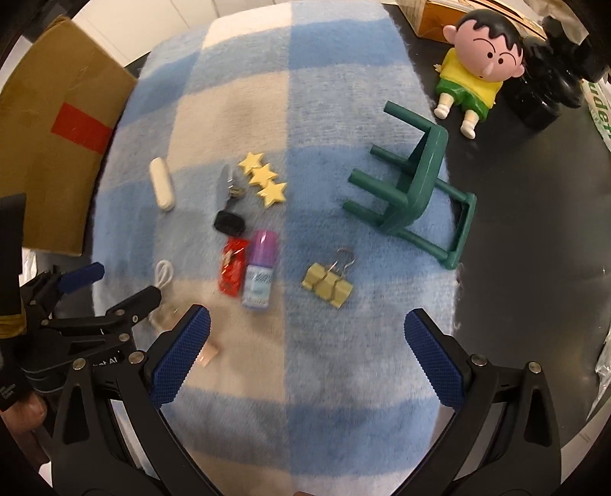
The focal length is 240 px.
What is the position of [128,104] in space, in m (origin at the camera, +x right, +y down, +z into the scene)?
(-0.267, -0.206, 0.231)

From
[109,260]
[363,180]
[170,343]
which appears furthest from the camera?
[109,260]

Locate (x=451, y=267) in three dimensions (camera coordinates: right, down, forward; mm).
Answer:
(105, 18, 146)

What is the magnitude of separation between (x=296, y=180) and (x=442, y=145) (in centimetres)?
11.0

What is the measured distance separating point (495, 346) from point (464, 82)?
0.24 m

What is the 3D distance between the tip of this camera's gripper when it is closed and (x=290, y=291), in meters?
0.04

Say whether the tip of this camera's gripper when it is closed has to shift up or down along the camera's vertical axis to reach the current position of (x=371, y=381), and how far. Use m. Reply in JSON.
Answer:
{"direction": "down", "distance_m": 0.070}

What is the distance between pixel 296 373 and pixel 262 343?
0.115 ft

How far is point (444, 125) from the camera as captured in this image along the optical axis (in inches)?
6.56

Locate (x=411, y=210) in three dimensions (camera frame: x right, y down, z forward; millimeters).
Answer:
(50, -15, 105)

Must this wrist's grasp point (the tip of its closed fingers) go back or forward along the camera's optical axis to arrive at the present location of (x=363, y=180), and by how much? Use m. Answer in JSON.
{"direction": "back", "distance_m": 0.021}

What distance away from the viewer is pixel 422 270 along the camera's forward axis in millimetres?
157

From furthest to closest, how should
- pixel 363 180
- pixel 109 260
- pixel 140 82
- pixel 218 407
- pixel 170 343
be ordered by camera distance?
pixel 140 82 → pixel 109 260 → pixel 218 407 → pixel 363 180 → pixel 170 343

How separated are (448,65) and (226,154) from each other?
9.27 inches

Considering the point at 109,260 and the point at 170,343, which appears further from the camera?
the point at 109,260

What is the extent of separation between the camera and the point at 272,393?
0.16 meters

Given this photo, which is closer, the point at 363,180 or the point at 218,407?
the point at 363,180

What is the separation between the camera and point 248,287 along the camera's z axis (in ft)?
0.52

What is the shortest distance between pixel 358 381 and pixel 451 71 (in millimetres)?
288

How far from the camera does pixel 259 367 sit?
166mm

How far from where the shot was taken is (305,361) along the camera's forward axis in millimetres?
161

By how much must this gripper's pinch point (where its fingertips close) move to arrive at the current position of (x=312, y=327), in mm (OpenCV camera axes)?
(4, 26, 34)

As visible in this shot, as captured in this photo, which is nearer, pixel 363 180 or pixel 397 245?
pixel 363 180

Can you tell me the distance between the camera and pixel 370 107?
0.17 m

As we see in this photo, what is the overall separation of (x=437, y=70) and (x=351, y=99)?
0.12 meters

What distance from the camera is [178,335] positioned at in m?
0.08

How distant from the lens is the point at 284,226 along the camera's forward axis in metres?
0.17
